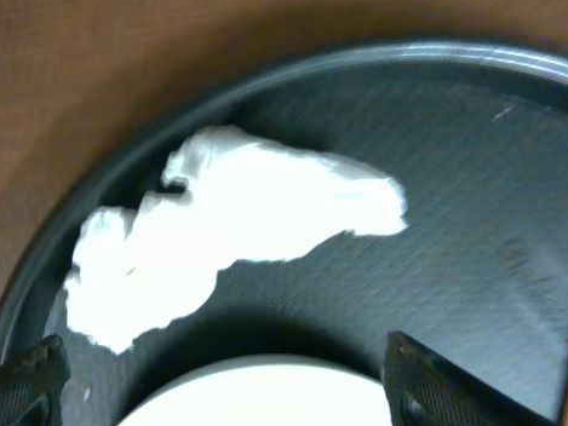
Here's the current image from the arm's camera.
vertical aim offset for the black tray seen at (x=482, y=119), gripper frame (centimetres; positive means down):
-3.7
the black tray seen at (x=482, y=119) left-right relation to gripper:
right
the black tray seen at (x=482, y=119) ahead of fingertips along the approach axis (centimetres):
8.9
